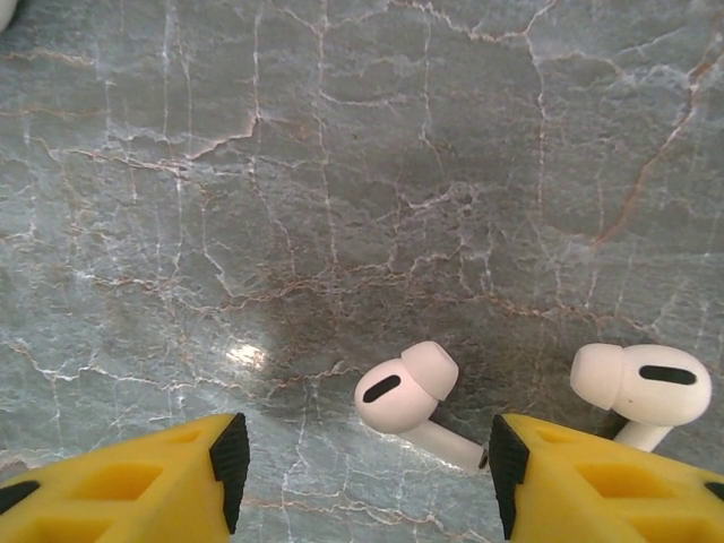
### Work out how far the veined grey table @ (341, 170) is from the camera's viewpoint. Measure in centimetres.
9.6 centimetres.

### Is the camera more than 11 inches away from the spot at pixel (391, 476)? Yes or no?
No.

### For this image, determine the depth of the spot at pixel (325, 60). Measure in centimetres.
9.2 centimetres.

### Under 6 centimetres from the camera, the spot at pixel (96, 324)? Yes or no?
No.

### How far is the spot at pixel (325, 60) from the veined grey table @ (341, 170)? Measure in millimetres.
23 millimetres.

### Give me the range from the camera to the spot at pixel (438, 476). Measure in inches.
4.1 inches.

